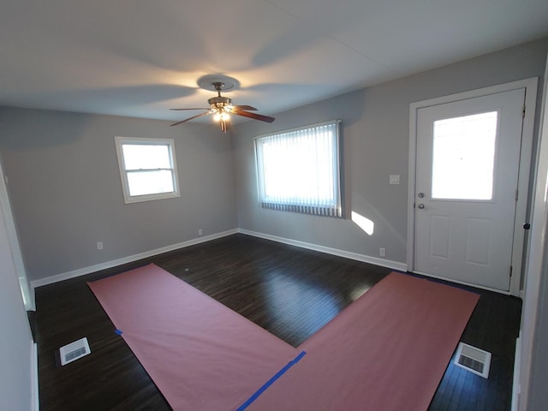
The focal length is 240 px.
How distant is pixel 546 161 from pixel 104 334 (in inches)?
136

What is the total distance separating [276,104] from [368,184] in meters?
1.92

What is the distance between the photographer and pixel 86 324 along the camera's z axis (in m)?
2.58

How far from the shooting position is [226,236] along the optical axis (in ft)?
18.5

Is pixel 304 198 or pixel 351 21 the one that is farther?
pixel 304 198

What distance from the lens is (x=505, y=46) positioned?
2.35 meters

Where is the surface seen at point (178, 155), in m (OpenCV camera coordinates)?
(-1.89, -0.99, 4.83)

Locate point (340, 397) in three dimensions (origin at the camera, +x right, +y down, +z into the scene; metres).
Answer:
(0.43, 1.23, 1.57)

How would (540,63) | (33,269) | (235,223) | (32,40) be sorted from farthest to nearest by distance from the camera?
1. (235,223)
2. (33,269)
3. (540,63)
4. (32,40)

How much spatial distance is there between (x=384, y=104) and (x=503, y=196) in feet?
5.61

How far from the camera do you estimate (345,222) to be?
12.8ft

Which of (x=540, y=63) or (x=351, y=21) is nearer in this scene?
(x=351, y=21)

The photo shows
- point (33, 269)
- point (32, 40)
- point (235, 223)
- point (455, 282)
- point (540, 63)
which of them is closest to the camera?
point (32, 40)

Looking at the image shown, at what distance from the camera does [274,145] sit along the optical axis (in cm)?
468

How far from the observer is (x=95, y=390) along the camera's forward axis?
176 cm

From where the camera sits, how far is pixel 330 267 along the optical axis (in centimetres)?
362

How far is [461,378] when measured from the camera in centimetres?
170

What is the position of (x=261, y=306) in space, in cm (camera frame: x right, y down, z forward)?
(-14, 112, 272)

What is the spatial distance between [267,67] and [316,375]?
275 cm

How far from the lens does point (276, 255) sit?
14.0 feet

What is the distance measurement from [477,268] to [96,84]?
4.74m

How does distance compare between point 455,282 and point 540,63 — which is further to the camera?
point 455,282

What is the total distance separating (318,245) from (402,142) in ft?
6.93
